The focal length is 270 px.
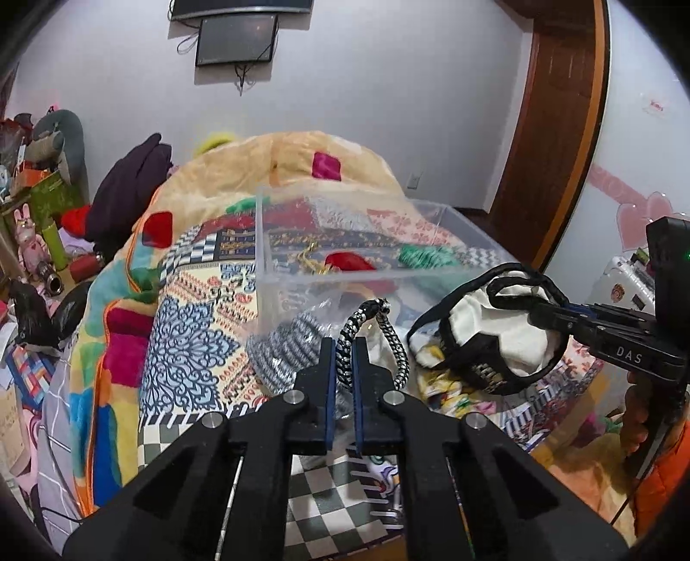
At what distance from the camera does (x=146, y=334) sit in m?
0.325

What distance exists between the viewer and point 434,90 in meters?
1.349

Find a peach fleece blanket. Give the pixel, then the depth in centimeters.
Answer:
(276, 168), 62.5 centimeters

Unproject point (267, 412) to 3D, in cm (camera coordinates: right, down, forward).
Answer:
(-2.3, 4.0, 6.9)

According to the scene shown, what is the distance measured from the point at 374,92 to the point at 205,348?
1.616m

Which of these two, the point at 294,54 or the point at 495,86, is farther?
the point at 495,86

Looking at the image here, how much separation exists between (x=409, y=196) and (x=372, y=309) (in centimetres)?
188.2

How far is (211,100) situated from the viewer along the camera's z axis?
1.022 meters

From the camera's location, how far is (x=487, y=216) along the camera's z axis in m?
2.152

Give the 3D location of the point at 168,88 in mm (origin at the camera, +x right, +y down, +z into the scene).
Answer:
(-917, -989, 874)

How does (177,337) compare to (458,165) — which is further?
(458,165)

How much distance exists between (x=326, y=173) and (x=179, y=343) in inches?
23.79

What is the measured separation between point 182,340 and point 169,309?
4.3 centimetres

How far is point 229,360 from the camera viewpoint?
181 millimetres

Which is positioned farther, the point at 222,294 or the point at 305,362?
the point at 222,294

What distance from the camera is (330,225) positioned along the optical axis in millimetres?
327

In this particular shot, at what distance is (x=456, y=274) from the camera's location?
0.649ft

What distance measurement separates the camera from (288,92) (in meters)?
1.145
